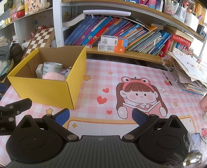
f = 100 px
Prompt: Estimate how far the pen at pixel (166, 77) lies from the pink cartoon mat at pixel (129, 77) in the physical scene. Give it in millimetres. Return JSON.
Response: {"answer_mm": 248}

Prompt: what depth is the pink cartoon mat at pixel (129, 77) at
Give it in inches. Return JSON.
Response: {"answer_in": 16.8}

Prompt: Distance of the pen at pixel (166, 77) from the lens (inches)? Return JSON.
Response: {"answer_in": 17.8}

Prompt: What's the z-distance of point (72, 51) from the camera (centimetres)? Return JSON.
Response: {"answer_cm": 37.4}

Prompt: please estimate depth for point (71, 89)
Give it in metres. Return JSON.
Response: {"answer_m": 0.245}

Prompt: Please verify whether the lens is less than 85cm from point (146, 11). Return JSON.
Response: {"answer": true}

